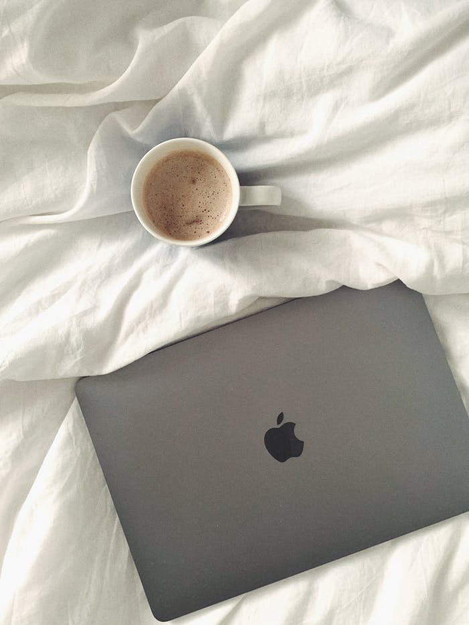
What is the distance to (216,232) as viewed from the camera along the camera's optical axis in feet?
2.04

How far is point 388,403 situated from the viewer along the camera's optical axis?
652 millimetres

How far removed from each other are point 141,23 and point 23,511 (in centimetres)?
59

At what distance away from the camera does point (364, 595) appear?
2.18 feet

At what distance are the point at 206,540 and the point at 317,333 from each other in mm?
279

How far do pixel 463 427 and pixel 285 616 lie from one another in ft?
1.03

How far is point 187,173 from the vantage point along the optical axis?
65cm

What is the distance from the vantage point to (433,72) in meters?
0.58

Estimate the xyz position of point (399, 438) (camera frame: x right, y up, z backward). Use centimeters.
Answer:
(20, -15, -65)

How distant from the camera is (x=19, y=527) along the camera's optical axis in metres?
0.66

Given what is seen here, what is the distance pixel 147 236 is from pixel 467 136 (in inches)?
15.4

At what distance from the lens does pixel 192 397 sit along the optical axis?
2.15 feet

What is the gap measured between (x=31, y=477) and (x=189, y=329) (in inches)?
10.7

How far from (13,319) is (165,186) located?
0.25 meters

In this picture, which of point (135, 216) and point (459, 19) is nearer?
point (459, 19)

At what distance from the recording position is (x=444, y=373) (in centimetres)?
66

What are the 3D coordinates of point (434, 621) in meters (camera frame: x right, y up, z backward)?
(0.24, -0.38, -0.66)

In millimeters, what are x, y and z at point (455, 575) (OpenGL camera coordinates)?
(271, -322, -664)

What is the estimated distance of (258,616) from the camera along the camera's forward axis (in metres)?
0.66
